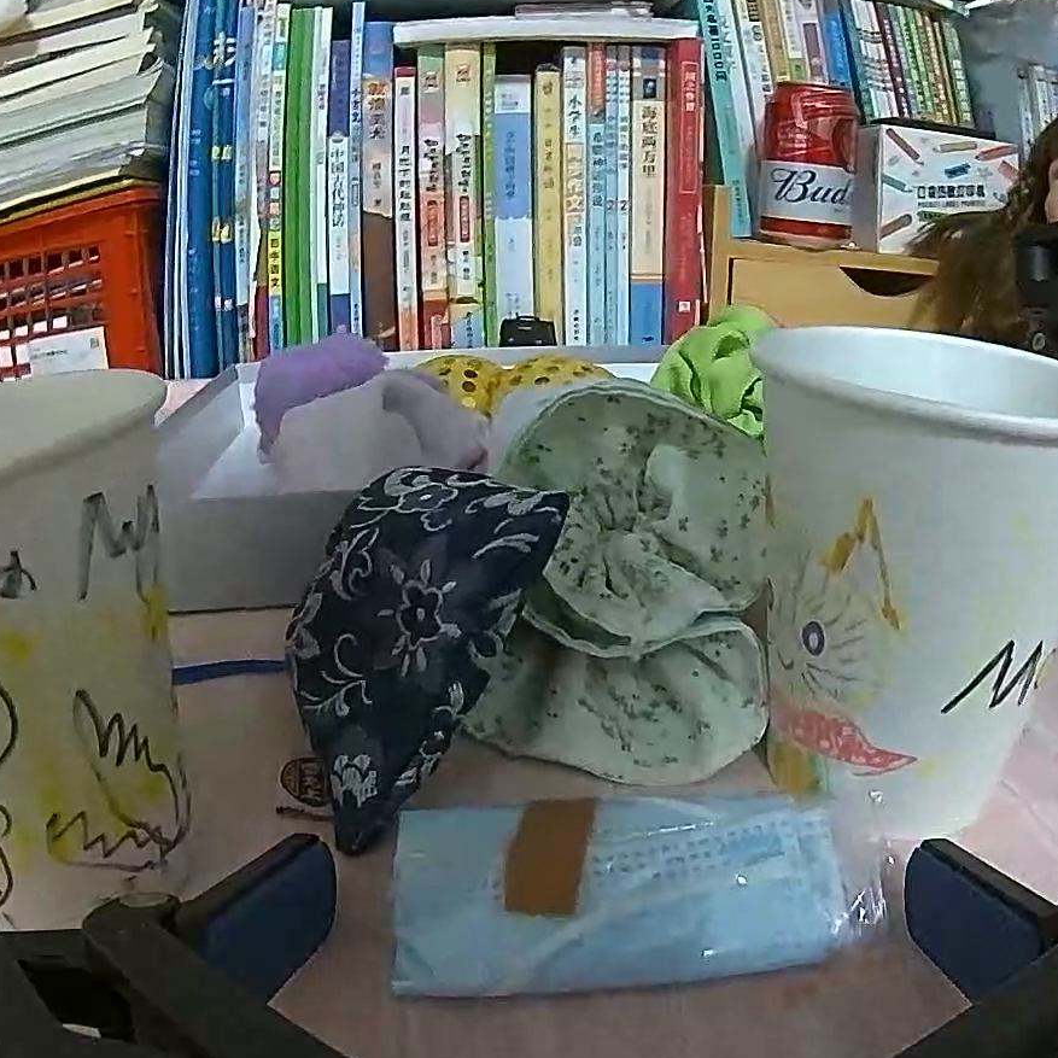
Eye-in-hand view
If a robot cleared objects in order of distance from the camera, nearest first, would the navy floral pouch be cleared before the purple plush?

Yes.

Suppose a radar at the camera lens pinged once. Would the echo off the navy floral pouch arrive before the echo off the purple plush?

Yes.

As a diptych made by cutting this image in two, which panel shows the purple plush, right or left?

Left.

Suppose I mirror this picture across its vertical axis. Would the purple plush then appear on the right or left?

Right.

